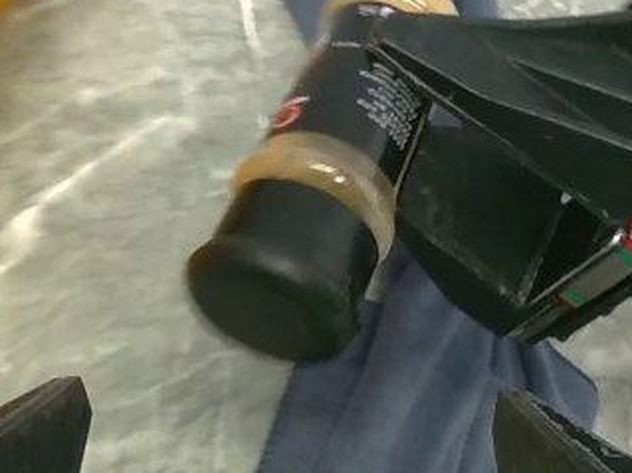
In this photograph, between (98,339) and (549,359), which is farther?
(549,359)

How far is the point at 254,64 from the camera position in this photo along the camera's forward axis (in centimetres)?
38.7

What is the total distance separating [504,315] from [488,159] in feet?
0.153

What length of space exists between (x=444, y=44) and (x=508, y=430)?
101 mm

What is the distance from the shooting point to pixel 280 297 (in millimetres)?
162

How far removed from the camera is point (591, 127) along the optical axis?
0.599 feet

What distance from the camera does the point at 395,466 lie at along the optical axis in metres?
0.343

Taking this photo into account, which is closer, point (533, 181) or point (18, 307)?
point (533, 181)

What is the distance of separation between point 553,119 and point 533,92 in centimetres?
1.6

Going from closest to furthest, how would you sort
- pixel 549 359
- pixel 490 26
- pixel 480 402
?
pixel 490 26 < pixel 480 402 < pixel 549 359

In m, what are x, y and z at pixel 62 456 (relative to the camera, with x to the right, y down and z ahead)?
(-0.045, 0.039, 0.134)

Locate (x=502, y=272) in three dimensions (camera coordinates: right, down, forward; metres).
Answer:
(0.054, 0.011, 0.226)

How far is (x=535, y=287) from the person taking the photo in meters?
0.225

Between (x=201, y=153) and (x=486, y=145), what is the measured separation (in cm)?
16.9

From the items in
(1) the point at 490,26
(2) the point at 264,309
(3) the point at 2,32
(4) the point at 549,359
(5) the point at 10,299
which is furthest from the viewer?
(4) the point at 549,359

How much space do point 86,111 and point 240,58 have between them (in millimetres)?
81

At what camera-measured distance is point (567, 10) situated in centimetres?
47.8

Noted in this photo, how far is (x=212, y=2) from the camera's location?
1.271 ft

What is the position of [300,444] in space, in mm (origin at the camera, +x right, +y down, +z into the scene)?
(-7, 94, 342)

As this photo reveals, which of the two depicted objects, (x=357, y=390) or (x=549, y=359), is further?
(x=549, y=359)

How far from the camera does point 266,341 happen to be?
0.176 m

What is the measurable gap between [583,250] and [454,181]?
4.1 centimetres

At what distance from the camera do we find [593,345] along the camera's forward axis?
0.424m
